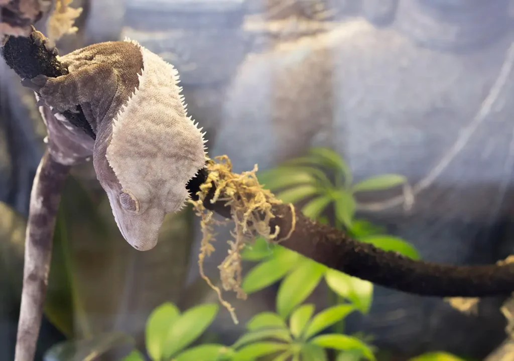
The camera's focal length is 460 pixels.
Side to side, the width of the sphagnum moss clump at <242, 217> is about 3.2 cm.
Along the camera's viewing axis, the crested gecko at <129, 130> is 12.1 cm out.
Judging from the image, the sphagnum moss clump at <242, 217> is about 5.7 cm long.
